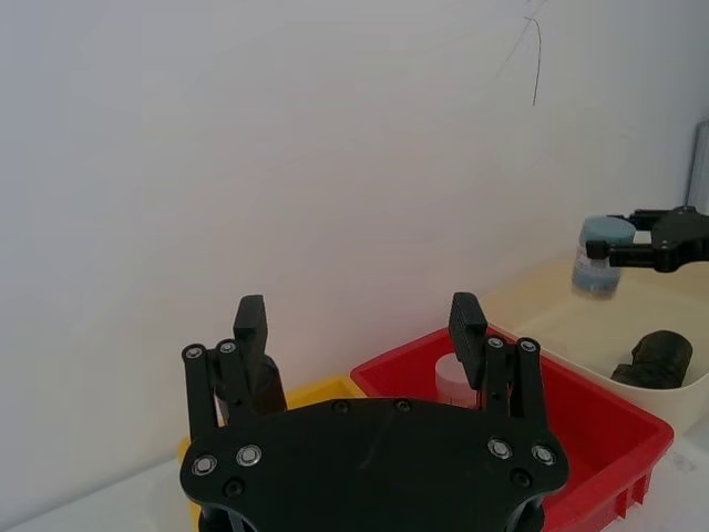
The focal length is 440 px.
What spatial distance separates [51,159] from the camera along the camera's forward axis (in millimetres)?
353

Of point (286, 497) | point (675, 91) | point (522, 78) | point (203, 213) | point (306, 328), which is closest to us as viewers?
point (286, 497)

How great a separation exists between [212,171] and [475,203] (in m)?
0.343

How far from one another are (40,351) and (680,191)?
1.009 meters

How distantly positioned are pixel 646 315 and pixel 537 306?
0.482 ft

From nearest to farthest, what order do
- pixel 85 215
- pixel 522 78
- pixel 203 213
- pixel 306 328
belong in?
pixel 85 215 < pixel 203 213 < pixel 306 328 < pixel 522 78

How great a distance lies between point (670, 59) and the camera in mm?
694

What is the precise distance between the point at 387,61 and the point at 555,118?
290mm

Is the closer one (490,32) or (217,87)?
(217,87)

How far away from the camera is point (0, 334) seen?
362 mm

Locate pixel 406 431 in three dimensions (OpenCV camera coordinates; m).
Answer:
(0.013, 0.043, 0.110)

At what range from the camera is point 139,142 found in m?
0.378

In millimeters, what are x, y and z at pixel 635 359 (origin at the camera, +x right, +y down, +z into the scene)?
(310, 111, 481)

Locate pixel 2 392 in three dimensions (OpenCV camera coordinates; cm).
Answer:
(-30.7, 11.6, 37.6)

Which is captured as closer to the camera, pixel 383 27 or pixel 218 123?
pixel 218 123

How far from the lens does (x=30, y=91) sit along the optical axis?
1.101ft

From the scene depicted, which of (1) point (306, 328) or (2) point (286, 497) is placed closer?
(2) point (286, 497)

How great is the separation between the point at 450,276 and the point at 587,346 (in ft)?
0.689

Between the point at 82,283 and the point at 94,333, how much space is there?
0.050 m

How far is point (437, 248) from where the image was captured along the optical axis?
22.38 inches

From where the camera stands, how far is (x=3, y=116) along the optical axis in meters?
0.333

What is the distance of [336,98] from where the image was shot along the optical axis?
452 millimetres

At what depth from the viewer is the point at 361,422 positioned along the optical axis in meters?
0.113
